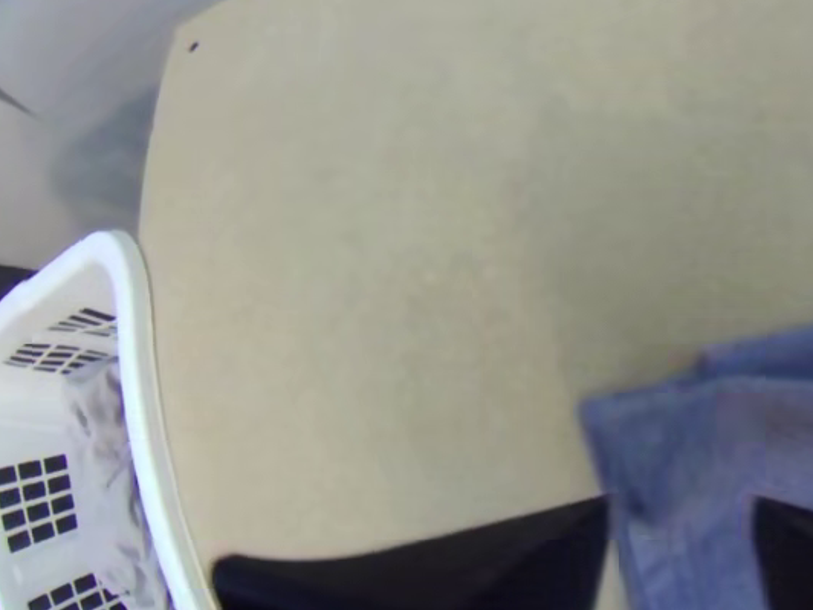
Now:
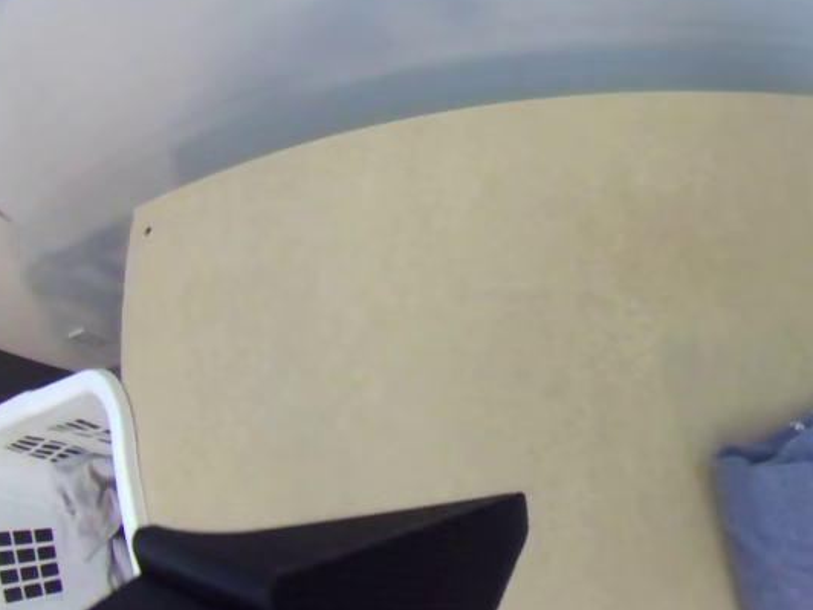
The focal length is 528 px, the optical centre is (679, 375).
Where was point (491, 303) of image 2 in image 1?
[721, 116]
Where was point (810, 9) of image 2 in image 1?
out of view
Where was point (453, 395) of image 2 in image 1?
[667, 234]
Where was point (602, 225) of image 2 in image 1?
out of view
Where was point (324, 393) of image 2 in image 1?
[454, 227]
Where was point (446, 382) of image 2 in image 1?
[658, 216]
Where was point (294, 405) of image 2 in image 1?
[401, 247]
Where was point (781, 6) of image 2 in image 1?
out of view
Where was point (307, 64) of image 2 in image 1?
out of view
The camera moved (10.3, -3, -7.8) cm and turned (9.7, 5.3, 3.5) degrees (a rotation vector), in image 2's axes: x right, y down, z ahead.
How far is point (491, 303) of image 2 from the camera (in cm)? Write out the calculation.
Match in image 1: (721, 116)
Lens distortion: too large to triangulate
Depth ≈ 29.4 cm
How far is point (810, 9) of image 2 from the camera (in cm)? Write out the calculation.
Match in image 1: out of view, so can't triangulate
Depth ≈ 41.7 cm
